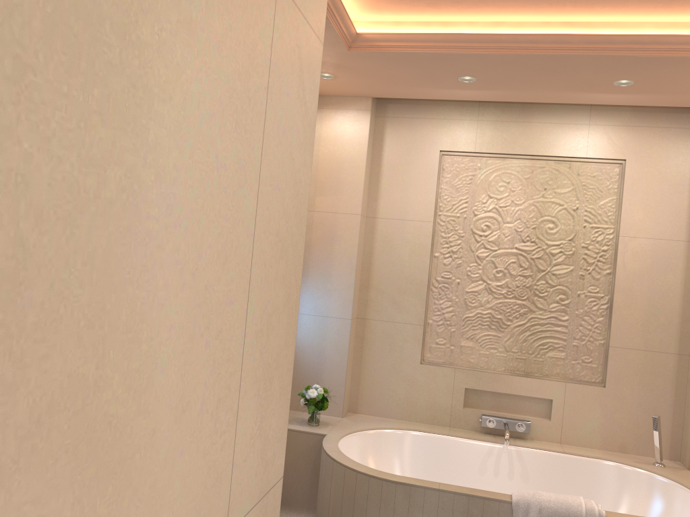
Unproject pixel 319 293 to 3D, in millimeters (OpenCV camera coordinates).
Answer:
(-155, 214, 3677)

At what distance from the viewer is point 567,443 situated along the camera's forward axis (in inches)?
137

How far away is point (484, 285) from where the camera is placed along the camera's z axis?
363 centimetres

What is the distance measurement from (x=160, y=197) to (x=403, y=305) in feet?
10.8

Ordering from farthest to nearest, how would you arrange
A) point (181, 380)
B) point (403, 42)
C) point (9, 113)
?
point (403, 42)
point (181, 380)
point (9, 113)

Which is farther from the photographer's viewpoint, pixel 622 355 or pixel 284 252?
pixel 622 355

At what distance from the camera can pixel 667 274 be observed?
3.39 m

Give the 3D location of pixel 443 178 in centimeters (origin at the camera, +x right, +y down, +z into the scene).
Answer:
(61, -50, 370)

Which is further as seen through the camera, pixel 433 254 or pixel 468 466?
pixel 433 254

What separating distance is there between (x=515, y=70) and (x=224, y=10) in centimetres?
265

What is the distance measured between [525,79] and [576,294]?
51.0 inches

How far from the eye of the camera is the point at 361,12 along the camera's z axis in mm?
2780

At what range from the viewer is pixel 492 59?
281cm

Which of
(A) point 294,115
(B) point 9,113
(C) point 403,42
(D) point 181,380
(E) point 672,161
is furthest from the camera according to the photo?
(E) point 672,161

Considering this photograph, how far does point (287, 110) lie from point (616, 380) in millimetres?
3268

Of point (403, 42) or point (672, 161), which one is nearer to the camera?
point (403, 42)

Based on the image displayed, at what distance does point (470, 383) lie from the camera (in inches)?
142

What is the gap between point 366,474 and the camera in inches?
107

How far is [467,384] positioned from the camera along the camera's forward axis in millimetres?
3617

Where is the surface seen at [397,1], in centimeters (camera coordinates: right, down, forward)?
(23, -113, 263)

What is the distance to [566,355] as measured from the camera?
11.6 ft

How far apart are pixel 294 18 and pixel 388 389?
3198 mm

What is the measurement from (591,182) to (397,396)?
173cm
